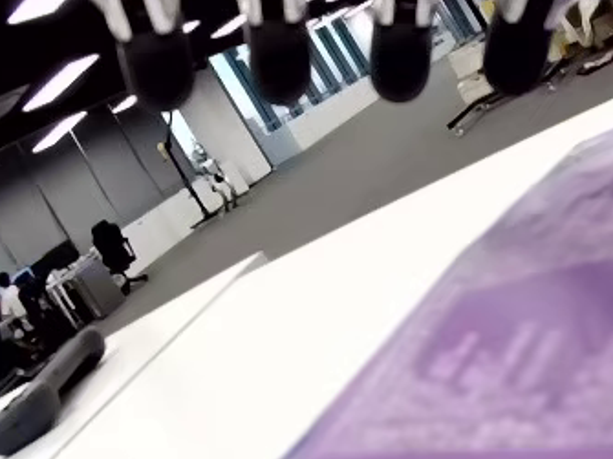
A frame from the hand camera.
**Question:** How much farther from the camera is pixel [385, 328] than pixel [443, 302]?
a. 25.5cm
b. 37.9cm
c. 56.4cm
**Answer:** a.

**Question:** I need to know: is pixel [440, 397] nearer the camera than pixel [595, 128] is?
a. No
b. Yes
**Answer:** b.

**Question:** Could you estimate how far pixel [52, 437] is from the camera?
a. 57.7cm
b. 33.6cm
**Answer:** a.

**Question:** How far away does pixel [438, 320] sit from the point where this was shot?
a. 10.2cm
b. 20.6cm
**Answer:** a.

